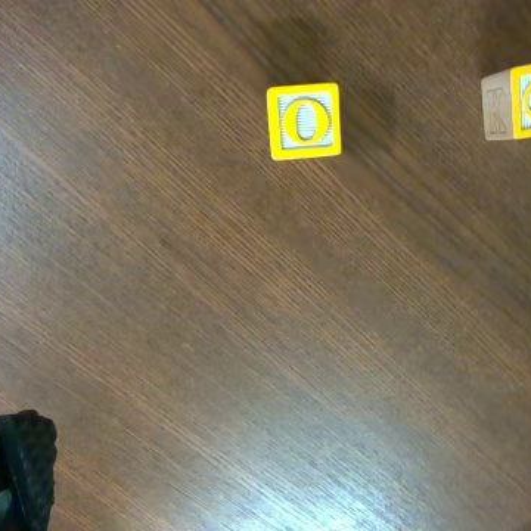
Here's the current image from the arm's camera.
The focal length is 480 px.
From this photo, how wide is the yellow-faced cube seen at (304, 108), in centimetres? 3.0 cm
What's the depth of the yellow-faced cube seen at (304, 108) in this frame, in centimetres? 20.5 cm
